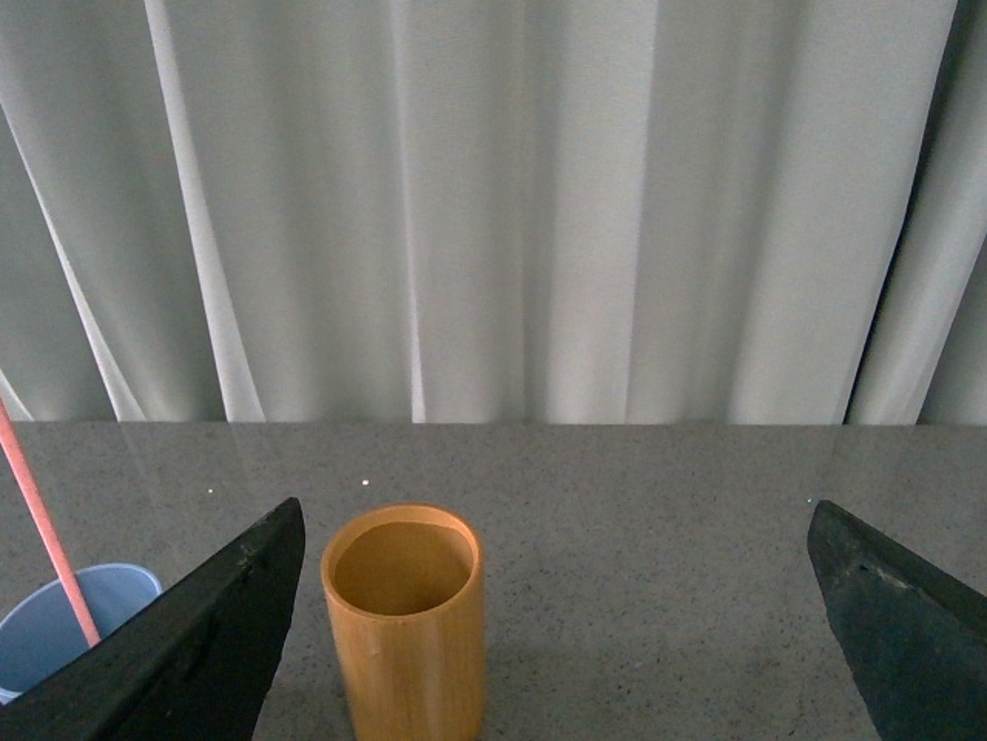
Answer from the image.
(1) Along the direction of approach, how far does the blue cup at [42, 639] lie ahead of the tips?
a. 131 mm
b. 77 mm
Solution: a
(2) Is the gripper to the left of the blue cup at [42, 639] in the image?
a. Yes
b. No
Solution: b
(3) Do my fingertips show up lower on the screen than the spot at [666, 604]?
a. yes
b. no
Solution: b
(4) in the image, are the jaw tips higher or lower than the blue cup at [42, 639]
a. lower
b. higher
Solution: b
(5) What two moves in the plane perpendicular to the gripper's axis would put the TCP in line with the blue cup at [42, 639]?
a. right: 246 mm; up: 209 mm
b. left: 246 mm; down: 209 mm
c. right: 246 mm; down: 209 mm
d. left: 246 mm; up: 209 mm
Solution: b
